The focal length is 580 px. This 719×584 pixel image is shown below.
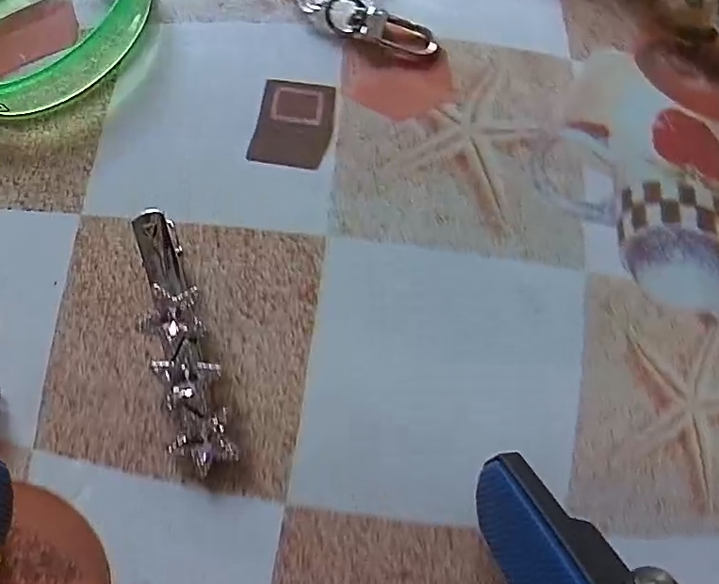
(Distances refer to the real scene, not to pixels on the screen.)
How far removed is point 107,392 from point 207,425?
0.088ft

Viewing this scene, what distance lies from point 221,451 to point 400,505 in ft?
0.14

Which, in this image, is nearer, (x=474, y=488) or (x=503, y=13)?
(x=474, y=488)

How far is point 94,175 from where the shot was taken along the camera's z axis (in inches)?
5.68

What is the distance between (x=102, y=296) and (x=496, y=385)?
100 millimetres

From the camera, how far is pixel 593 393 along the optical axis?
0.438ft

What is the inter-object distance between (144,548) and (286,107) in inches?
4.68

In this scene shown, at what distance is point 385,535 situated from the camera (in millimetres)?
125

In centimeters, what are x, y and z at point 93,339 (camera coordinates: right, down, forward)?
(-6.6, 1.2, 13.4)

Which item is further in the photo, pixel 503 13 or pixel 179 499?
pixel 503 13

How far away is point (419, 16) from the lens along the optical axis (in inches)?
6.18

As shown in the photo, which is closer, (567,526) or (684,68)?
(567,526)

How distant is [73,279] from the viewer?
0.14m

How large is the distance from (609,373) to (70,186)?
15.0 centimetres

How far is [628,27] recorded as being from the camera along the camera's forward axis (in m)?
0.16

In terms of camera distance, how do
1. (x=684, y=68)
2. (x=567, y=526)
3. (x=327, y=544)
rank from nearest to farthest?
1. (x=567, y=526)
2. (x=327, y=544)
3. (x=684, y=68)

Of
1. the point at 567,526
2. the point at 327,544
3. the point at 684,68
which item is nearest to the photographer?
the point at 567,526

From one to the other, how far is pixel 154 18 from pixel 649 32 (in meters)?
0.16

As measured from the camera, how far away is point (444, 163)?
14.6cm

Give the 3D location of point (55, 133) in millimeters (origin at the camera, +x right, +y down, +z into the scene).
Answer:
(-87, -47, 147)

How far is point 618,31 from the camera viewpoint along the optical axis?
0.520 ft

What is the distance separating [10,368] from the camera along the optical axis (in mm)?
131

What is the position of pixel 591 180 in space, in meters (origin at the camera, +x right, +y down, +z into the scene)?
(0.064, -0.029, 0.146)
